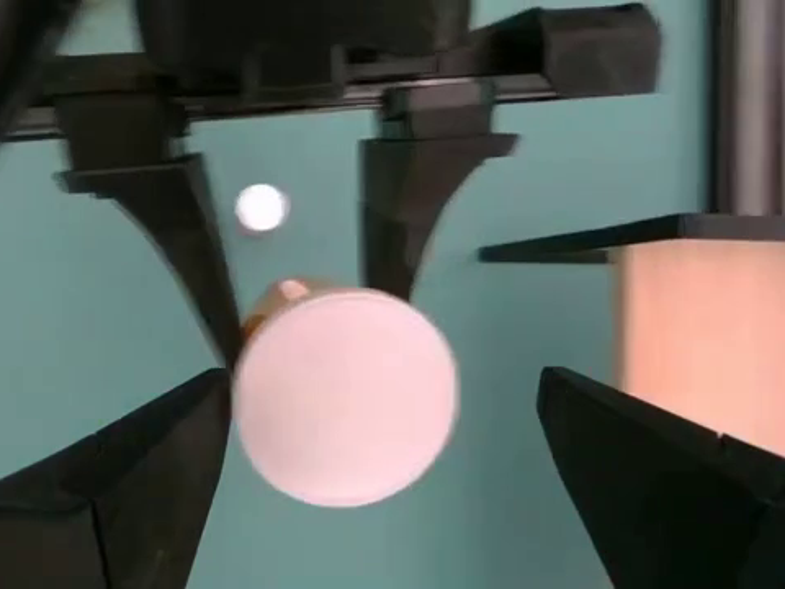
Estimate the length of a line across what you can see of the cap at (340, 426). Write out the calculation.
Physical span: about 5.3 cm
Opposite edges: (331, 506), (358, 288)
Span in pixels = sqrt((358 - 331)^2 + (506 - 288)^2) = 220 px
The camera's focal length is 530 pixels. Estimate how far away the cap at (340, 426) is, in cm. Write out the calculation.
Distance from the camera = focal length * physical span / span in pixels = 530 * 5.3 / 220 = 12.8 cm
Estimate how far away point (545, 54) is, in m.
0.12
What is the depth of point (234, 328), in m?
0.15
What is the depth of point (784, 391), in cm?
27.1
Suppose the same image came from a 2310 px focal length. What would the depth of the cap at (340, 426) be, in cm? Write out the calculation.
Distance from the camera = focal length * physical span / span in pixels = 2310 * 5.3 / 220 = 55.6 cm
